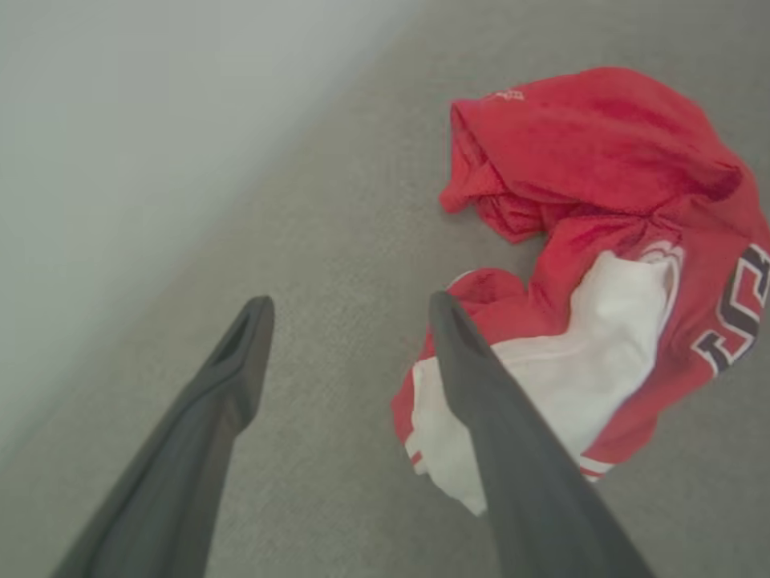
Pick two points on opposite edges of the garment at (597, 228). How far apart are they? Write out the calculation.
Physical size ≈ 19.5 cm
Endpoints: (496, 92), (709, 379)
Apparent size = √((709 − 496)² + (379 − 92)²) = 357 px
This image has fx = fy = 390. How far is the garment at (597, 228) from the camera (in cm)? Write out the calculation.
Distance = focal length × physical size ÷ apparent size = 390 × 19.5 ÷ 357 = 21.3 cm
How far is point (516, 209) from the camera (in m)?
0.250
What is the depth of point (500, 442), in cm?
6.8
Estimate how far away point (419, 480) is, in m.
0.218
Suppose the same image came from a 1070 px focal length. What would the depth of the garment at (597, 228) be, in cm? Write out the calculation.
Distance = focal length × physical size ÷ apparent size = 1070 × 19.5 ÷ 357 = 58.4 cm
